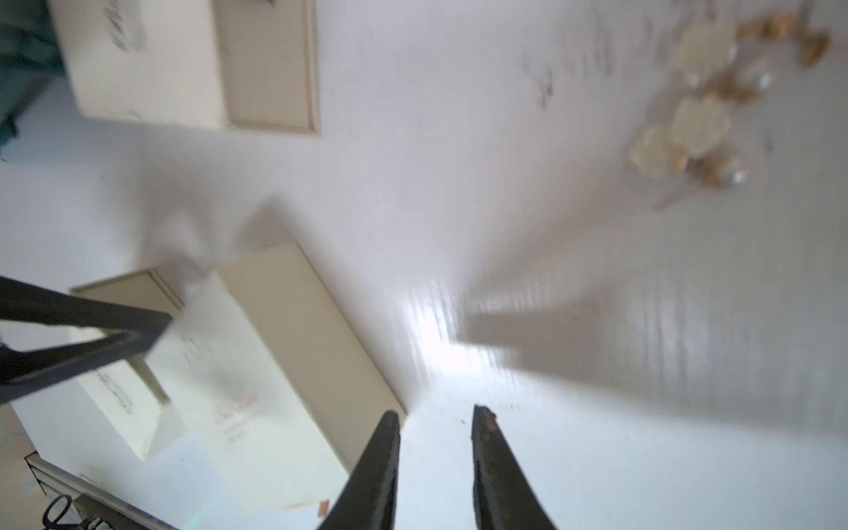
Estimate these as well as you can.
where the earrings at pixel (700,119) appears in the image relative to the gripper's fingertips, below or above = above
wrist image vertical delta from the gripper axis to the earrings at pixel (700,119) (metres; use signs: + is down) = -0.085
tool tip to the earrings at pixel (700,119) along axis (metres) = 0.016
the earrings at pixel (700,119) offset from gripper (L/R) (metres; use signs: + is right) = +0.065
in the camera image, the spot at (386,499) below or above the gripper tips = below
